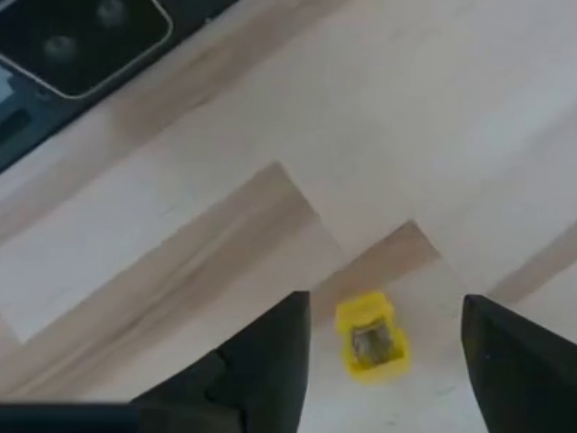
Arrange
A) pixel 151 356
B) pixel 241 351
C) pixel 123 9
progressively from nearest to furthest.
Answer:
pixel 241 351, pixel 123 9, pixel 151 356

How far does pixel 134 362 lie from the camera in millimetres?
165

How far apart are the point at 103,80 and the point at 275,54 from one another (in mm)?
57

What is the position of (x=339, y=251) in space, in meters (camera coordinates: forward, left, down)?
(0.157, -0.018, 0.012)

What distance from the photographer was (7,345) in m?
0.173

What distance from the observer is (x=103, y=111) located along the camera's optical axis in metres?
0.174

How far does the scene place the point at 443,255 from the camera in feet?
0.496

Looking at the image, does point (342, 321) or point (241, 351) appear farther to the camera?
point (342, 321)

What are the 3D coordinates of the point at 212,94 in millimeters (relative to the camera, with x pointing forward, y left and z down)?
(168, 26, -42)

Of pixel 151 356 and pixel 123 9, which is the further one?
pixel 151 356

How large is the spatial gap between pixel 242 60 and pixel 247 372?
12.6 centimetres

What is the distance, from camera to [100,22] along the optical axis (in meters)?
0.142

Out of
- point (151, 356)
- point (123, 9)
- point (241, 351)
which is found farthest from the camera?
point (151, 356)

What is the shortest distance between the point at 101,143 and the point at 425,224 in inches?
4.59

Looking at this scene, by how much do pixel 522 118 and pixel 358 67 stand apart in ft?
0.193

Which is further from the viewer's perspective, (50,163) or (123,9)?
(50,163)

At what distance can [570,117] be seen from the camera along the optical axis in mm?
148

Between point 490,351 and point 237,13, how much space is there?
141 millimetres

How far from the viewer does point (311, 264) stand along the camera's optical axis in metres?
0.158

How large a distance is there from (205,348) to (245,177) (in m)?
0.060

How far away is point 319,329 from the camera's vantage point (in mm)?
156

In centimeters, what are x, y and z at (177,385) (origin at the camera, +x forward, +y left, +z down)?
(6.5, 1.5, 2.3)

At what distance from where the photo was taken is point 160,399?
0.200ft
